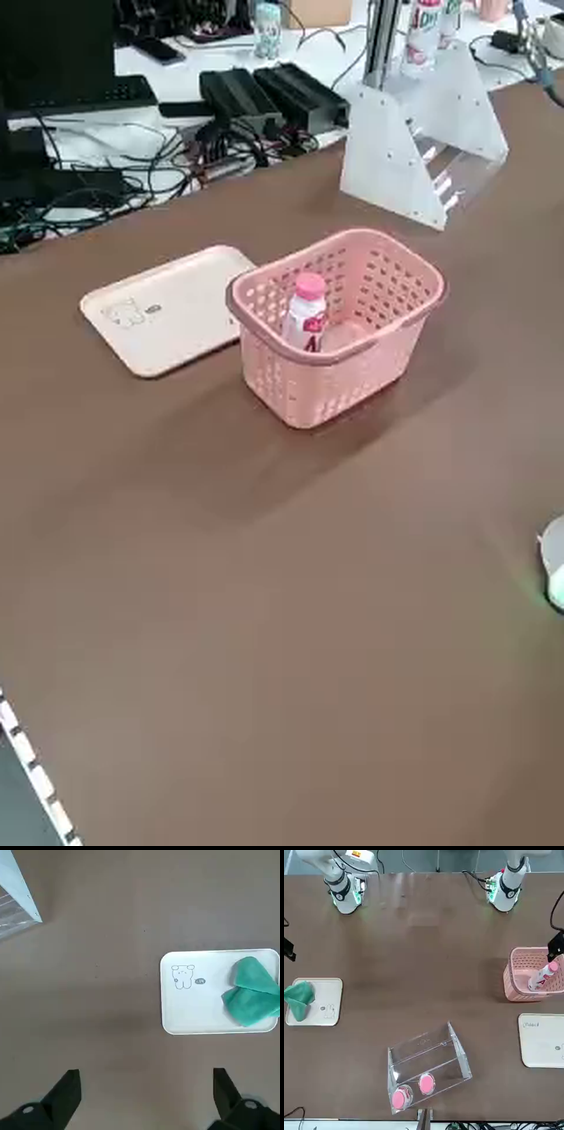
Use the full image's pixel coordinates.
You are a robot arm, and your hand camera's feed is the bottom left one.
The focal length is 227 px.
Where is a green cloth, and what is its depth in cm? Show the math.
Location: (257, 992)
Edges: (231, 1015), (271, 976)
Size in pixels = √((271 − 231)² + (1015 − 976)²) = 56 px
True size ≈ 13.7 cm
Distance from the camera = focal length × true size / size in pixels = 227 × 13.7 / 56 = 55.5 cm
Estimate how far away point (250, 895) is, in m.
0.556
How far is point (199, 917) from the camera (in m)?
0.568
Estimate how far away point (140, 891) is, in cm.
56.2
